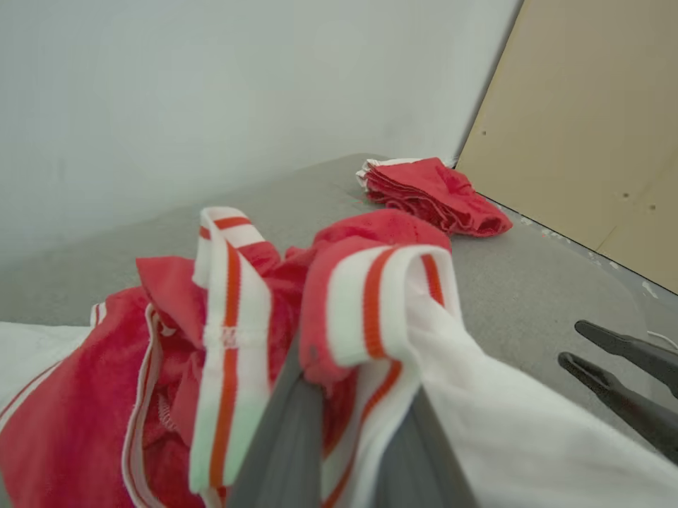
How far from the camera would you say the point at <75, 41> is in mm? Roughly is fine.
=> About 349 millimeters
I'm trying to figure out if the point at <594, 281> or the point at <459, 149> is closer to the camera. Which?
=> The point at <594, 281>
From this vantage point, how far off is the point at <501, 61> in mm? Roughly is fine.
=> About 1202 millimeters
Work out which of the point at <368, 135> and the point at <298, 36> is closer to the camera.
=> The point at <298, 36>
How far into the scene is the point at <582, 236>, counting from the camera in mm? Roughly is fine.
=> About 1268 millimeters
Estimate the true distance between the point at <459, 149> and the point at <368, 135>. I need it in mm. Roughly is fine.
=> About 683 millimeters
Could you work out the distance between the point at <75, 41> and the point at <298, 36> in mm? Roughly is fine.
=> About 323 millimeters
